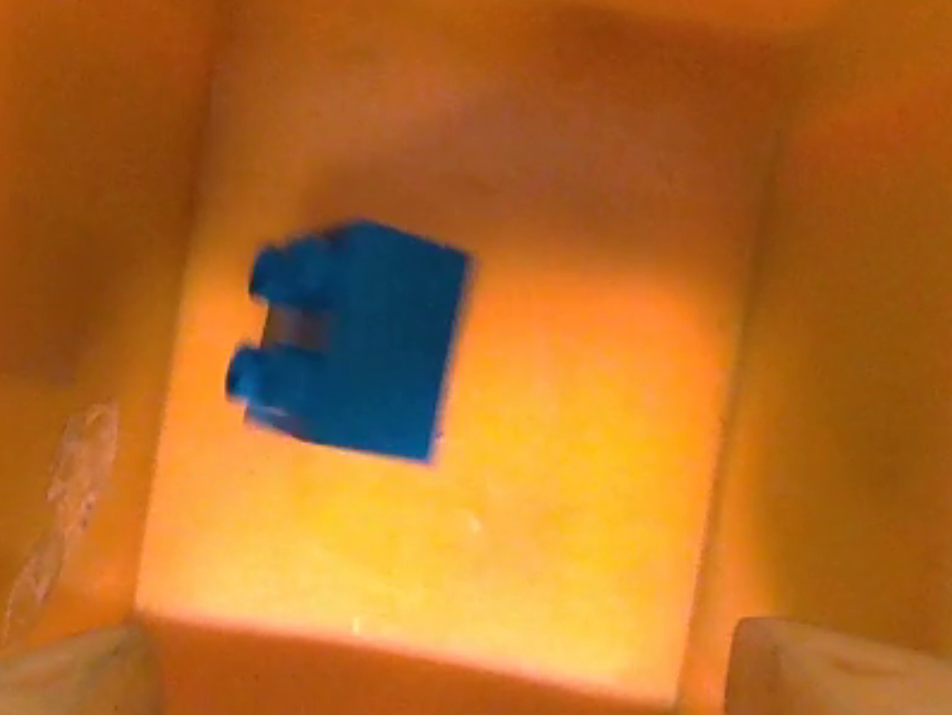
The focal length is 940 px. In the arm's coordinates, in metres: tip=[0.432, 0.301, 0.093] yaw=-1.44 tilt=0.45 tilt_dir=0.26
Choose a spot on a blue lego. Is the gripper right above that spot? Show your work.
Blue lego: pixel (350, 335)
Going straight down, the gripper lands at: (464, 515)
Gap right in the image ≈ -0.015 m
Gap up in the image ≈ 0.032 m
Image right, in the arm's axes = (cos(yaw), sin(yaw)) = (cos(-1.44), sin(-1.44)) = (0.130, -0.991)
Image up, in the arm's axes = (-sin(yaw), cos(yaw)) = (0.991, 0.130)
Move = gap right · image right + gap up · image up = -0.015 · (0.130, -0.991) + 0.032 · (0.991, 0.130) = (0.030, 0.019) m
Target = tip + move = (0.432, 0.301) + (0.030, 0.019) = (0.462, 0.320) m
Distance to move = √(0.030² + 0.019²) = 0.036 m
Lined up (within 0.02 m)? 0.036 ≥ 0.02, so no
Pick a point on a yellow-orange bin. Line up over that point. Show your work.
Yellow-orange bin: pixel (20, 96)
Going straight down, the gripper lands at: (464, 515)
Gap right in the image ≈ -0.045 m
Gap up in the image ≈ 0.059 m
Image right, in the arm's axes = (cos(yaw), sin(yaw)) = (cos(-1.44), sin(-1.44)) = (0.130, -0.991)
Image up, in the arm's axes = (-sin(yaw), cos(yaw)) = (0.991, 0.130)
Move = gap right · image right + gap up · image up = -0.045 · (0.130, -0.991) + 0.059 · (0.991, 0.130) = (0.053, 0.052) m
Target = tip + move = (0.432, 0.301) + (0.053, 0.052) = (0.485, 0.353) m
Distance to move = √(0.053² + 0.052²) = 0.074 m
Lined up to begin with (within 0.02 m)? 0.074 ≥ 0.02, so no
